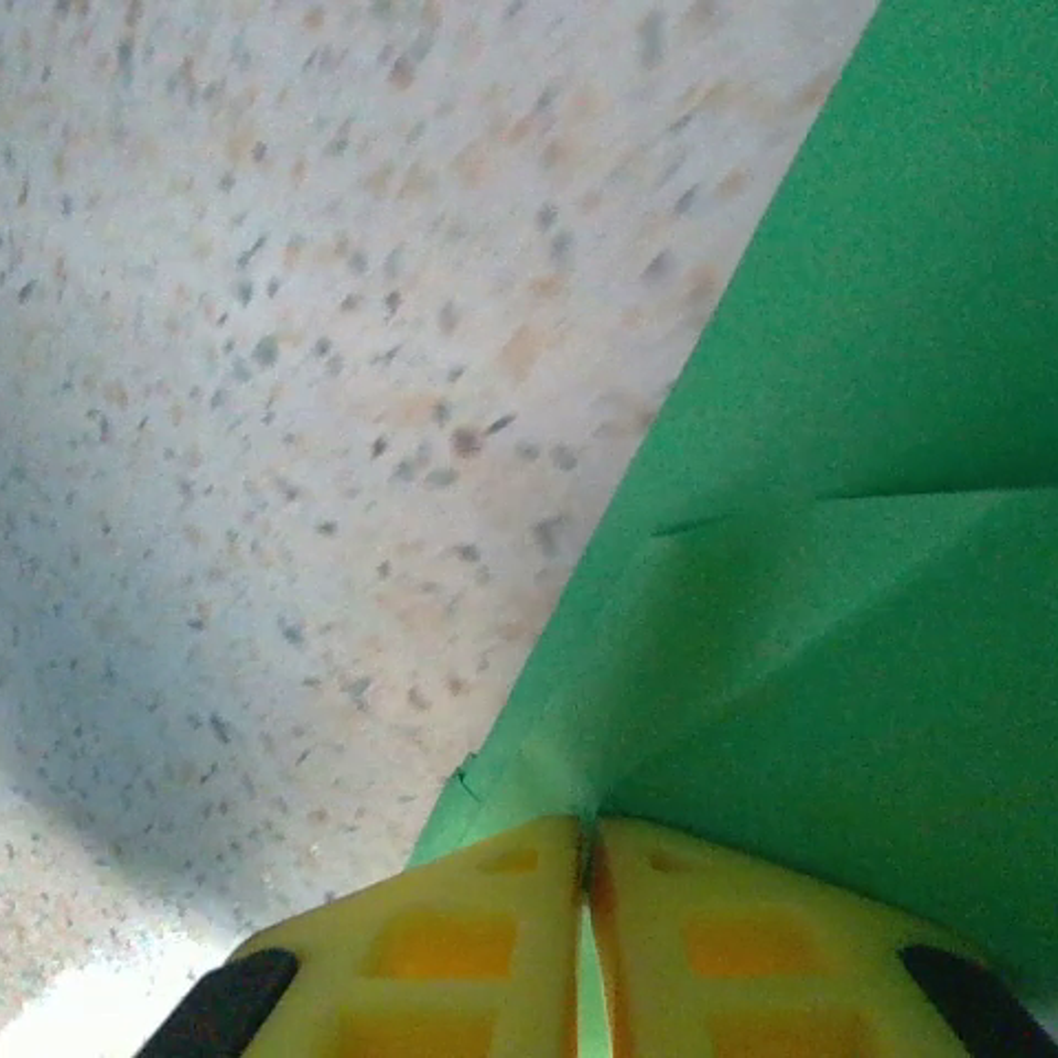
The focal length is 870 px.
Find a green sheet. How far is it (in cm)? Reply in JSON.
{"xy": [918, 622], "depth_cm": 6.4}
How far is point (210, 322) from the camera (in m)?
0.101
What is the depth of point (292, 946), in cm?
6.4
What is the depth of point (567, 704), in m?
0.087
